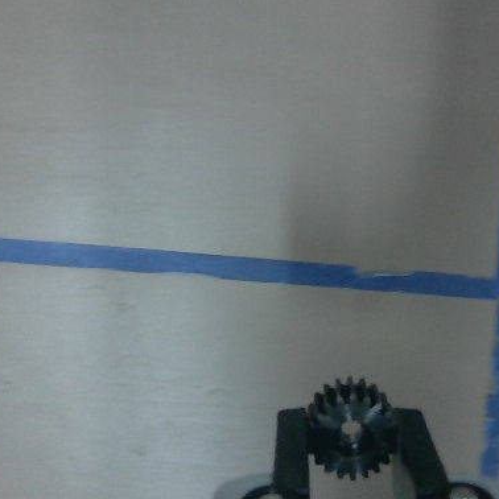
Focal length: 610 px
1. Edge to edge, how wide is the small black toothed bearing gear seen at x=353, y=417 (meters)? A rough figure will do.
0.02 metres
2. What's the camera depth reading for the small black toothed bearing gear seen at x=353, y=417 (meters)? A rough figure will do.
0.15 metres
